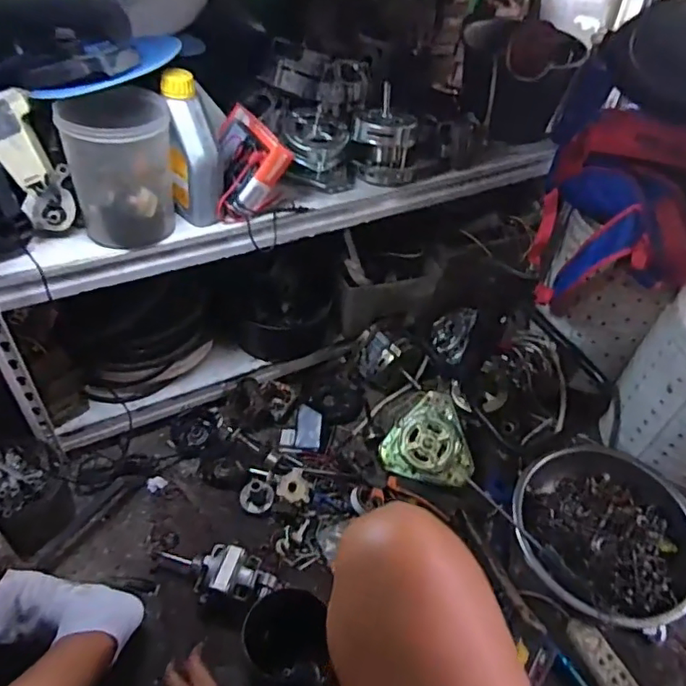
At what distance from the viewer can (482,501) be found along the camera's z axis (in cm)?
99.4

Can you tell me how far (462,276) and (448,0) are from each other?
0.565 meters

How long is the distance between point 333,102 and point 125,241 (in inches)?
16.17

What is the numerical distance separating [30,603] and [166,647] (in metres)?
0.192

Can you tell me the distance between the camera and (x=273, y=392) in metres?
1.142

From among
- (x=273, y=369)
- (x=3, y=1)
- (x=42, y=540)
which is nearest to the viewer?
(x=3, y=1)

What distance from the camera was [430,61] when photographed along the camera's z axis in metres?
1.224

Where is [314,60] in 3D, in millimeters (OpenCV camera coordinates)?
(-49, -482, 956)

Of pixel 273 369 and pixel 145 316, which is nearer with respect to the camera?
pixel 145 316

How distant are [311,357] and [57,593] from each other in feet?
2.072

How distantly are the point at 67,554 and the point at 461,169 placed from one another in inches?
37.34

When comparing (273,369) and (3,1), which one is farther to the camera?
(273,369)

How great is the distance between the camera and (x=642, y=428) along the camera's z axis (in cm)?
97.9

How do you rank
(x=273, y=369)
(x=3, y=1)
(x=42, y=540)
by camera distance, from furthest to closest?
(x=273, y=369) > (x=42, y=540) > (x=3, y=1)

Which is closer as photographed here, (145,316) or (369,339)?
(145,316)

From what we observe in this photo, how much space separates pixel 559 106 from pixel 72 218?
0.940m

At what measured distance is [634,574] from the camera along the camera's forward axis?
838 mm

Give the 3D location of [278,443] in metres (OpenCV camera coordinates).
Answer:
(-0.125, 0.193, 1.076)

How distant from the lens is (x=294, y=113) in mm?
958

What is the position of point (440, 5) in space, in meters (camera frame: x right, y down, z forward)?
(0.200, -0.693, 1.150)

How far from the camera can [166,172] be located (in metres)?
0.783

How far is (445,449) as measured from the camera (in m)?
1.003

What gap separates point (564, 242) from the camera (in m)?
1.079
